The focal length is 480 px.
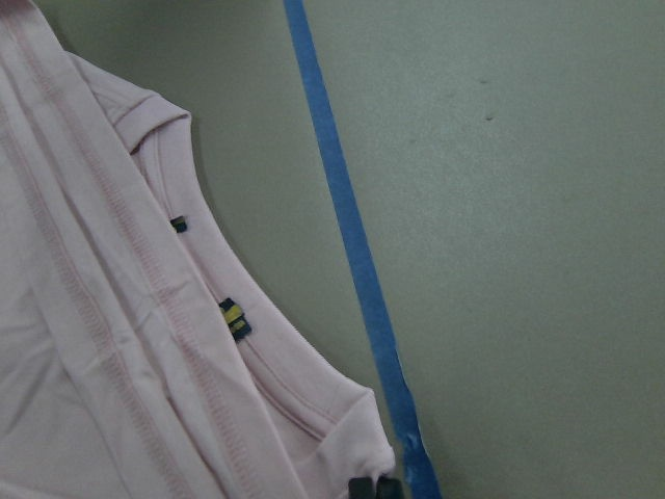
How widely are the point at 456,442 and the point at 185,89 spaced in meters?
0.20

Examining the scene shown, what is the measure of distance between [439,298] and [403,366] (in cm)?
3.1

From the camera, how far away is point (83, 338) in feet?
0.64

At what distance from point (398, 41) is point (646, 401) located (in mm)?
192

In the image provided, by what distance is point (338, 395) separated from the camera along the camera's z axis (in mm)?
176

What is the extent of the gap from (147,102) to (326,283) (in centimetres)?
12.9

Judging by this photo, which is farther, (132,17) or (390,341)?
(132,17)

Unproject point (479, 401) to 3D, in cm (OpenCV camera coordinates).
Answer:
(5.3, 5.6, 17.6)

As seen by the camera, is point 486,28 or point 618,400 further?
point 486,28

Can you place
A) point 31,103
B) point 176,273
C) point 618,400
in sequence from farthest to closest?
point 31,103 > point 176,273 > point 618,400

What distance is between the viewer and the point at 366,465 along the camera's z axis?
160 millimetres

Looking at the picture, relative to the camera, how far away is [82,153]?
22.8cm

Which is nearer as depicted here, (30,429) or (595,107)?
(30,429)

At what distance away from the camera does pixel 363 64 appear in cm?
23.8

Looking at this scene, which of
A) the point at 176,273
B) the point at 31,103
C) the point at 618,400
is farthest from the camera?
the point at 31,103

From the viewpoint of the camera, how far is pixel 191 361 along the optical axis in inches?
7.38

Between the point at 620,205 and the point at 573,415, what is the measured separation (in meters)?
0.09

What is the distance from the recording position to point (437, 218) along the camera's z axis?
0.20 metres

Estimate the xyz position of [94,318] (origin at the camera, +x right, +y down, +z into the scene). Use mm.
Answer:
(-98, 29, 197)

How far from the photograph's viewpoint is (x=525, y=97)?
0.23 metres

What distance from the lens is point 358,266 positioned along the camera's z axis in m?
0.20

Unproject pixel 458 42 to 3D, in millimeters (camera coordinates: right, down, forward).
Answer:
(62, -103, 239)

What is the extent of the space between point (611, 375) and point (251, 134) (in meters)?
0.18
